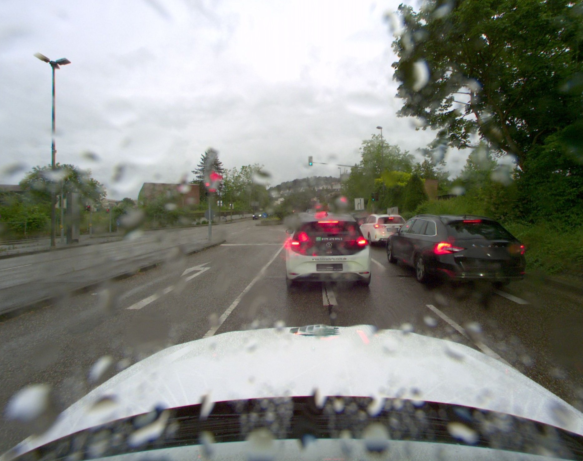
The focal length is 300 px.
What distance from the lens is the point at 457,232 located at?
5.43 metres

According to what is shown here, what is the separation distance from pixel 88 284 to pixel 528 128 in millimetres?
13337

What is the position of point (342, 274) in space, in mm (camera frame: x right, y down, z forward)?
(991, 826, 5809)

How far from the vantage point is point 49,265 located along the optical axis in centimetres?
1063

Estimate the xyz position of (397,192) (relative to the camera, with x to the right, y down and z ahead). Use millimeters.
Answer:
(10055, -3493, 27650)

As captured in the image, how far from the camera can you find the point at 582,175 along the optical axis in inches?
327

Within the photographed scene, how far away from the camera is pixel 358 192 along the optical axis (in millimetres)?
48521

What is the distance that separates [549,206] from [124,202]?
140 feet

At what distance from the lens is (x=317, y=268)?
5.86m

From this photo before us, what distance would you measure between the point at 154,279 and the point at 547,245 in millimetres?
9670

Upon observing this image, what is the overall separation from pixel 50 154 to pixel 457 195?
25001 mm

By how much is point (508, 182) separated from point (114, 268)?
12.7 metres

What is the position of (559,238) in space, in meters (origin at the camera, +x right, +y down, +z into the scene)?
(6.67, 0.21, 7.13)

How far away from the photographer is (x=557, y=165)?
8312 mm

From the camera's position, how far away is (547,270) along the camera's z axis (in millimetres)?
6772

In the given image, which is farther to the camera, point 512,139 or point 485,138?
point 485,138

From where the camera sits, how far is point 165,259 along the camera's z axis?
10024mm

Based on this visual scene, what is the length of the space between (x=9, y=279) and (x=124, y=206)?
1371 inches

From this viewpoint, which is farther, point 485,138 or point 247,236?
point 247,236

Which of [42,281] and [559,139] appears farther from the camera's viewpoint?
[559,139]

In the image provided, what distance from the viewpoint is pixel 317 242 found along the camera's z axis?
5.90 m

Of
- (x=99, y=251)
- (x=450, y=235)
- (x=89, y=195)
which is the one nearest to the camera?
(x=450, y=235)

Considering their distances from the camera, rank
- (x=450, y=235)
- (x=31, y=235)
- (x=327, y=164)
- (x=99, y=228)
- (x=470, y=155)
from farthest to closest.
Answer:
1. (x=470, y=155)
2. (x=99, y=228)
3. (x=31, y=235)
4. (x=327, y=164)
5. (x=450, y=235)
